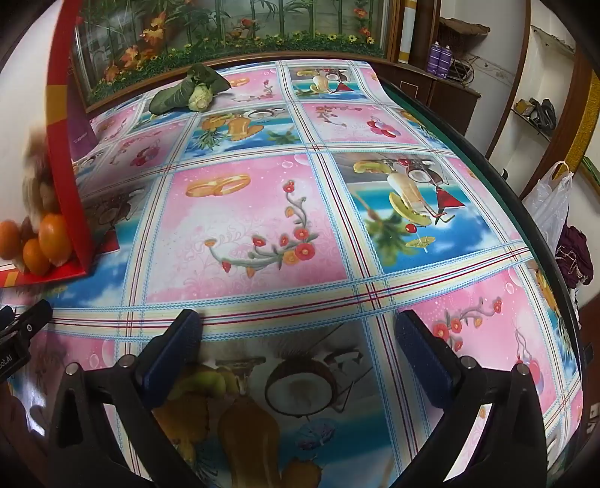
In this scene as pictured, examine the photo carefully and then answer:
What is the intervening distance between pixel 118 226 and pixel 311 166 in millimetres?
173

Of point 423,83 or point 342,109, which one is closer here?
point 342,109

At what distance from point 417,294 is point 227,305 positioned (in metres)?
0.108

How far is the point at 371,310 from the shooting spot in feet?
0.381

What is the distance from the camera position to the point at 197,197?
0.546 feet

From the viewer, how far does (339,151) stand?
0.671 ft

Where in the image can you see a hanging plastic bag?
[551,203]

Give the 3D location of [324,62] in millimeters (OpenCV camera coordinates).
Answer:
(55, -371, 350)

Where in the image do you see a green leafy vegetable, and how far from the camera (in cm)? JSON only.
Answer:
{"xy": [188, 90], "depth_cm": 25.6}

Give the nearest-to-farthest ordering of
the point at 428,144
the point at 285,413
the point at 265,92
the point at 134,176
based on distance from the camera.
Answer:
the point at 285,413 < the point at 134,176 < the point at 428,144 < the point at 265,92

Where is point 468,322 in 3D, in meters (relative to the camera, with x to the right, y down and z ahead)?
(0.105, 0.046, 0.107)

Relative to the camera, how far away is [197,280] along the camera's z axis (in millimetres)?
126

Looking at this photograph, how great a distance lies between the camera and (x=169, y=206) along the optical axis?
0.161 m

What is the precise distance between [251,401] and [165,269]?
9.4cm

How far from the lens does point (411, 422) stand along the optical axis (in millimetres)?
78

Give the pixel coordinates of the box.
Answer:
(71, 180)

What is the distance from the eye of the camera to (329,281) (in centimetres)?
12.7

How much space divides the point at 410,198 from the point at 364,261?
78mm

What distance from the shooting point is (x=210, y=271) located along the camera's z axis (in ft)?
0.424

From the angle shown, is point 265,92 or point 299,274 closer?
point 299,274
